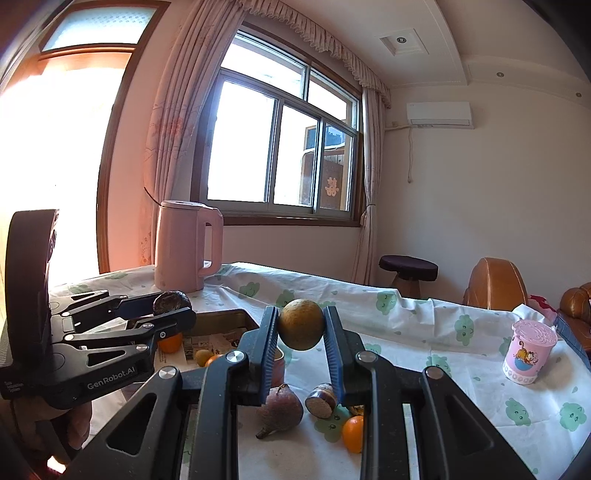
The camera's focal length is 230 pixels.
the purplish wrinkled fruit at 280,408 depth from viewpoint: 172 mm.
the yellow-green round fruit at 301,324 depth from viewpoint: 106 mm.
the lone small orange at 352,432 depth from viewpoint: 160 mm.
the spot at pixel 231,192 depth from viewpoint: 1437 mm.
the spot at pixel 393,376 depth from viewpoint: 65 mm.
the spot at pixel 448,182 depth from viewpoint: 1952 mm.
